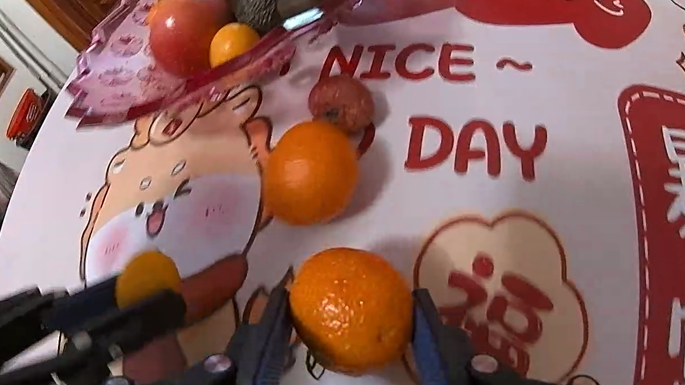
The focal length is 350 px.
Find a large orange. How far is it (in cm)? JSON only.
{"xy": [351, 309], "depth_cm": 9.8}
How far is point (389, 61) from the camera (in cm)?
19.1
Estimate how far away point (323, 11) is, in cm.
12.3
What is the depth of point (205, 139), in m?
0.21
